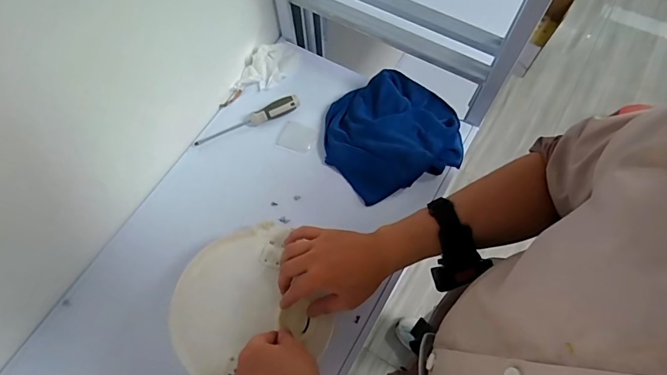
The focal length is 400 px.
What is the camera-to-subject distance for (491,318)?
31.5 centimetres

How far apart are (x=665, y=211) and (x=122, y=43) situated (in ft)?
2.563

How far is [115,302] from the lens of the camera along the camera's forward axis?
0.603m

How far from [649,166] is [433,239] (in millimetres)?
233

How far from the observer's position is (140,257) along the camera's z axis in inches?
24.88

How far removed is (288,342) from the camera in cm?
44.8

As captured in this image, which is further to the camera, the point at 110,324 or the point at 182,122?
the point at 182,122

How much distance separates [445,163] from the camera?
64.3 centimetres

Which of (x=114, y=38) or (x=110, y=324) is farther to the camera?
(x=114, y=38)

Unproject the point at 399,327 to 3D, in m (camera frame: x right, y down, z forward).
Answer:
(0.236, 0.502, 1.422)

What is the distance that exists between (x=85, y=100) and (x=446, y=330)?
0.727m

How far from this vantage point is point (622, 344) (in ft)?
0.659

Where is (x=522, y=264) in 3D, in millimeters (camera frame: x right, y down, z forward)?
(154, 63, 324)

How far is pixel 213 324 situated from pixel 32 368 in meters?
0.251

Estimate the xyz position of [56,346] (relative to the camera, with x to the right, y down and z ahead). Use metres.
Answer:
(-0.383, 0.219, 0.548)

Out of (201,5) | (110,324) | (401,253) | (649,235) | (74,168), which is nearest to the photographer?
(649,235)

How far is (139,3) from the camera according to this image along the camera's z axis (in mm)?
660

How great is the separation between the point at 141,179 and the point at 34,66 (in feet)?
0.852

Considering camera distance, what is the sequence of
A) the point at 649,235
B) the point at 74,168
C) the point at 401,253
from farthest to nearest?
the point at 74,168 → the point at 401,253 → the point at 649,235

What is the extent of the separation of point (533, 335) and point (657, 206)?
0.110 meters

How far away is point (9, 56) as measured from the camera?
0.645 meters

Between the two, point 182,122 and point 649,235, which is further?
point 182,122

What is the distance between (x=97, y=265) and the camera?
0.607 metres
